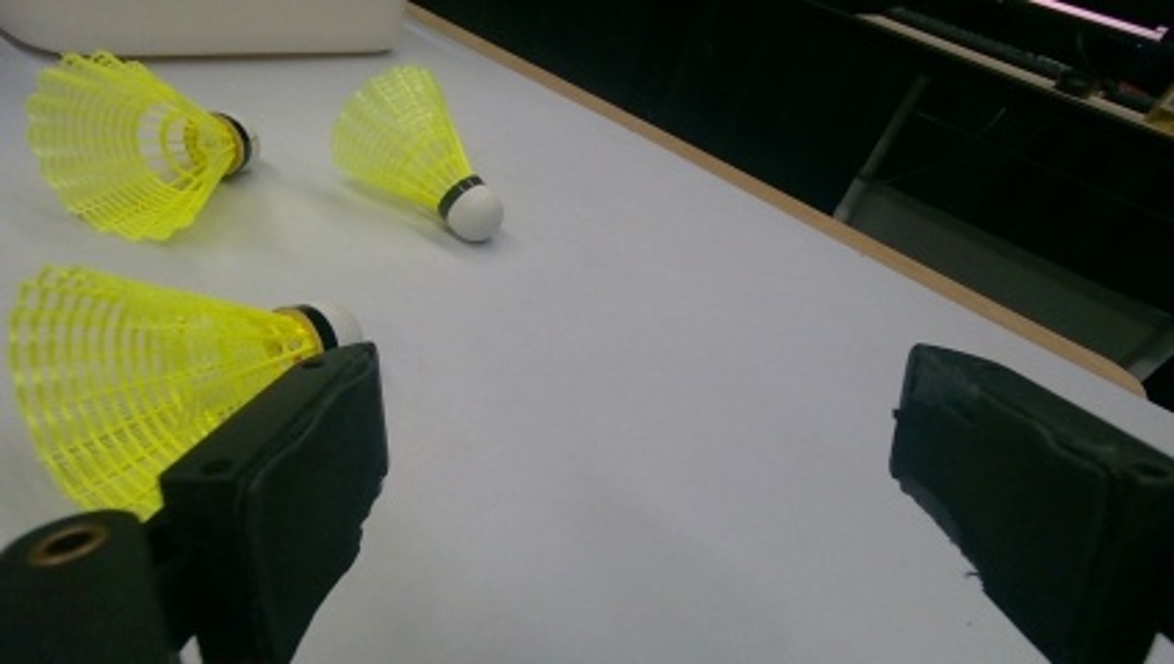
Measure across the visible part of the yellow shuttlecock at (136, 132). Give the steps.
Physical size ≈ 5.9 cm
Opposite edges: (86, 217), (165, 84)
Size in pixels = √((165 − 86)² + (217 − 84)²) = 155 px
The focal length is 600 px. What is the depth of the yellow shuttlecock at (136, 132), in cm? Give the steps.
Distance from the camera = focal length × physical size ÷ size in pixels = 600 × 5.9 ÷ 155 = 22.8 cm
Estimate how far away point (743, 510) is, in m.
0.204
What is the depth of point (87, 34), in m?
0.315
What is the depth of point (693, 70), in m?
1.481
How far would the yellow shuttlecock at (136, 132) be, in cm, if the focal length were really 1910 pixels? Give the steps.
Distance from the camera = focal length × physical size ÷ size in pixels = 1910 × 5.9 ÷ 155 = 72.7 cm
